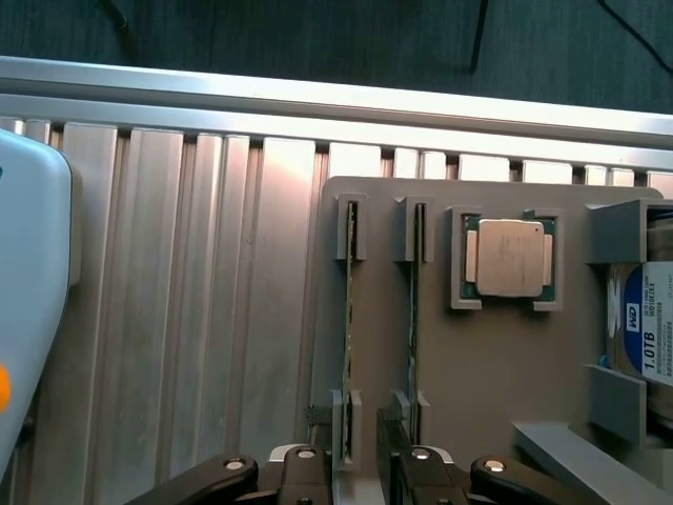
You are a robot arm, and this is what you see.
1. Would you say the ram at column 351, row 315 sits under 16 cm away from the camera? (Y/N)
N
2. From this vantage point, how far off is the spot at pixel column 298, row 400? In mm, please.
243 mm
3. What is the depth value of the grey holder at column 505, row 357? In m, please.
0.242 m
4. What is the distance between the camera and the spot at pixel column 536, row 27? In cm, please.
115.7 cm
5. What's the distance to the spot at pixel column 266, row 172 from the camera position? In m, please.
0.249 m
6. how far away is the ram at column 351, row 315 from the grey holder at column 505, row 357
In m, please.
0.094 m
